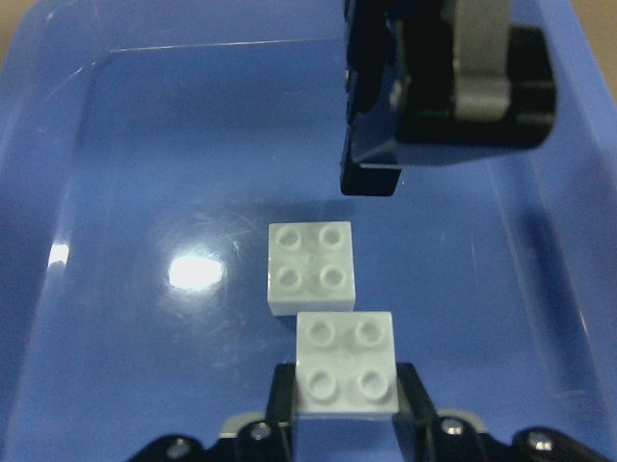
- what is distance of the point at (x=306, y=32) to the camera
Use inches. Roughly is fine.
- The depth is 9 inches.
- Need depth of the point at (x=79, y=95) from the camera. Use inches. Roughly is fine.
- Looks like 9 inches.
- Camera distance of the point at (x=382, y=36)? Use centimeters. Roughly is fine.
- The depth is 11 centimeters.
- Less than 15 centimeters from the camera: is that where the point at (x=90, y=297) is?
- No.
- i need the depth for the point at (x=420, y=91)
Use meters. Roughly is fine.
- About 0.07 meters from the camera.
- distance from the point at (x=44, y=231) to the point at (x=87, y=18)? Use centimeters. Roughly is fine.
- 11 centimeters
